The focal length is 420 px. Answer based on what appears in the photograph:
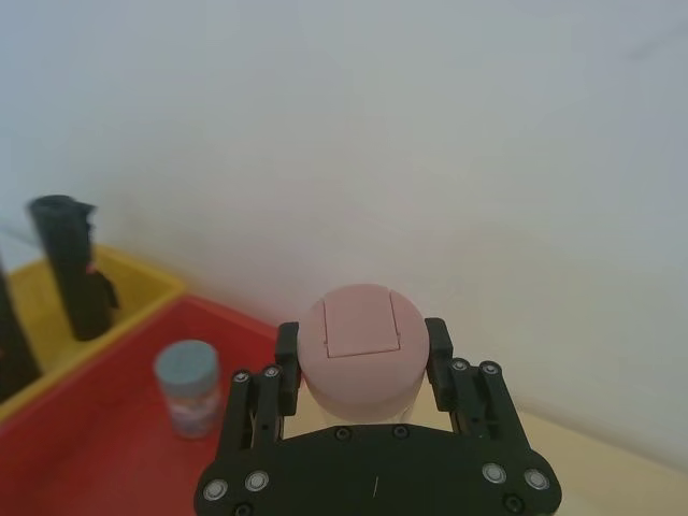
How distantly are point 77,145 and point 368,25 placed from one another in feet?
1.248

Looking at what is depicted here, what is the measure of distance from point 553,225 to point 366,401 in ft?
0.701

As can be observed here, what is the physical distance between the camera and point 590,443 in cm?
32.8

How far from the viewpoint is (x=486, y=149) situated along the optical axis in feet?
0.955

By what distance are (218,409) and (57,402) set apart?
0.415 feet

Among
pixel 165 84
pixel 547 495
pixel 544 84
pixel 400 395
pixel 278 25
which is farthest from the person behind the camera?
pixel 165 84

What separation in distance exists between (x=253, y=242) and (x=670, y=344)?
361 millimetres

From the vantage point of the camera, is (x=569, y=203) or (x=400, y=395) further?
(x=569, y=203)

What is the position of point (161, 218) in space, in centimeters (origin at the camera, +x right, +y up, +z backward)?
(-20.9, 4.4, -47.7)

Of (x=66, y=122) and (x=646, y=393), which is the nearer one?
(x=646, y=393)

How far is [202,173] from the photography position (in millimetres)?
418

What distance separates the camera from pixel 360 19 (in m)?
0.288

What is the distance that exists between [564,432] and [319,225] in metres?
0.266

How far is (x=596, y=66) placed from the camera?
0.243 metres

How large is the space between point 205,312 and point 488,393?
0.347m

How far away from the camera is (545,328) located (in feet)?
1.096

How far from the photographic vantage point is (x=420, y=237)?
1.130 ft

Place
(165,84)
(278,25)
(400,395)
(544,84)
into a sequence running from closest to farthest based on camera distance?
1. (400,395)
2. (544,84)
3. (278,25)
4. (165,84)

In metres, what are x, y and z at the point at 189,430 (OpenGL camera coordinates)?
(-0.138, -0.152, -0.370)

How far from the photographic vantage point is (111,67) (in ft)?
1.334

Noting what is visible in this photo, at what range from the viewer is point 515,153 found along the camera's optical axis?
284 millimetres

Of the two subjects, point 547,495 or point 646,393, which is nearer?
point 547,495

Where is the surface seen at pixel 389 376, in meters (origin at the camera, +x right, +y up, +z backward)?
(0.016, -0.043, -0.152)
